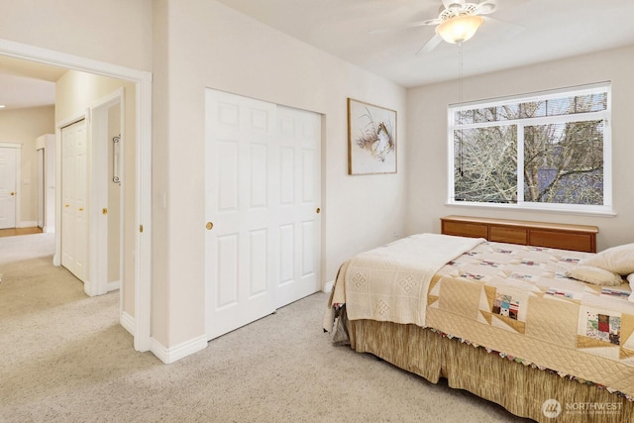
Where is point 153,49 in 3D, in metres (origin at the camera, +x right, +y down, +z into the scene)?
(-1.16, -1.15, 2.43)

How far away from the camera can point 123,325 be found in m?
2.91

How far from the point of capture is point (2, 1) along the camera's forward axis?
184cm

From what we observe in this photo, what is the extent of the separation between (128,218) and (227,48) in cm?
158

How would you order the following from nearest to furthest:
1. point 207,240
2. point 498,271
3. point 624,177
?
point 498,271 → point 207,240 → point 624,177

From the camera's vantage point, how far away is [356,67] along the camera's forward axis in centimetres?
400

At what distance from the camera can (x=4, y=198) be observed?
777 centimetres

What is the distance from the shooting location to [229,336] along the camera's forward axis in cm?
274

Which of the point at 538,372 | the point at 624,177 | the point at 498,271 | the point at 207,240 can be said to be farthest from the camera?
the point at 624,177

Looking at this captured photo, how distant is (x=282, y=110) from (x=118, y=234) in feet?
7.53

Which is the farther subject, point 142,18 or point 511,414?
point 142,18

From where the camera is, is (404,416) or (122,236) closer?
(404,416)

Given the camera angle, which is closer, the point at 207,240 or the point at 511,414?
the point at 511,414

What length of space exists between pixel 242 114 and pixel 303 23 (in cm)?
94

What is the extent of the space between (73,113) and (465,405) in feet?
15.4

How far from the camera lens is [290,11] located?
2.70 metres

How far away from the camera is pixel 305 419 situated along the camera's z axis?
1.80 metres

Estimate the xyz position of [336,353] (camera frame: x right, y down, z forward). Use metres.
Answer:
(0.14, 1.02, 2.48)

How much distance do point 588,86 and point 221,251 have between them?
413 cm

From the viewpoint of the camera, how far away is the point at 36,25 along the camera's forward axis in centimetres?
194

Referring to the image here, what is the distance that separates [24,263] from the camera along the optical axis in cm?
488

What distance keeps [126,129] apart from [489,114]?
165 inches

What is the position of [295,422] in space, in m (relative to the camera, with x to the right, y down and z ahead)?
(-0.11, 1.09, 1.78)
